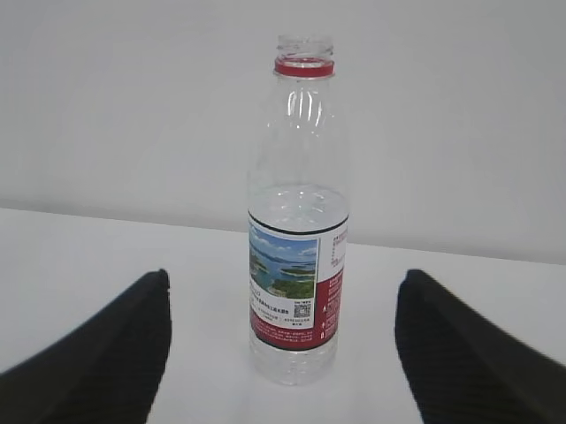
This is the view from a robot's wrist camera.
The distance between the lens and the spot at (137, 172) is 49 centimeters.
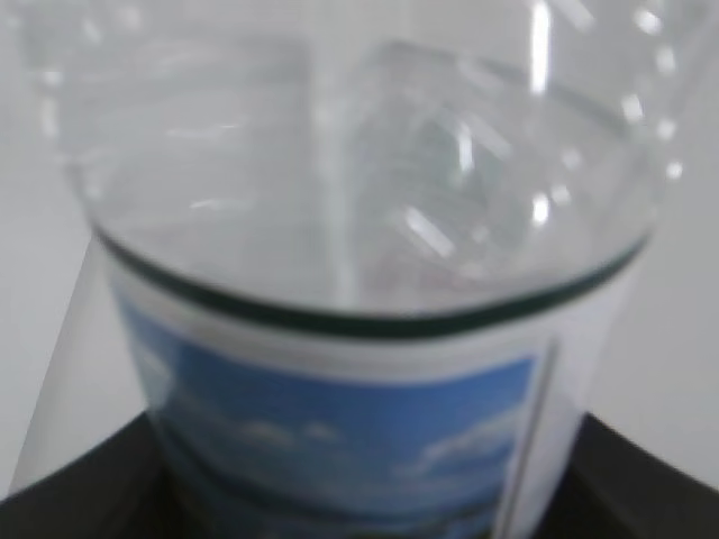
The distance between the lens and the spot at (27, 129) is 41 centimeters.
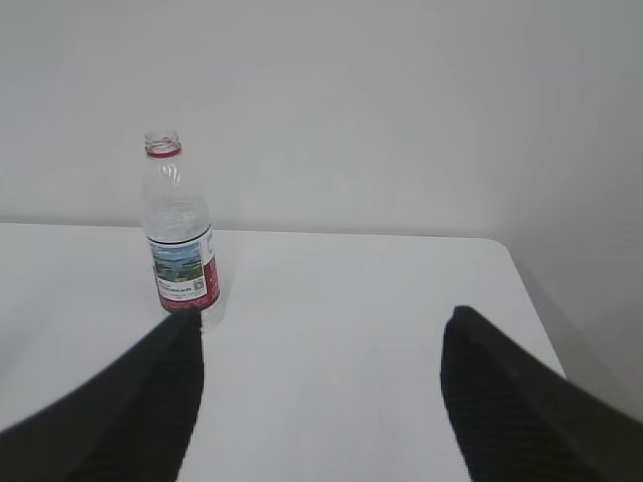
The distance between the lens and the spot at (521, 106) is 61 centimeters.
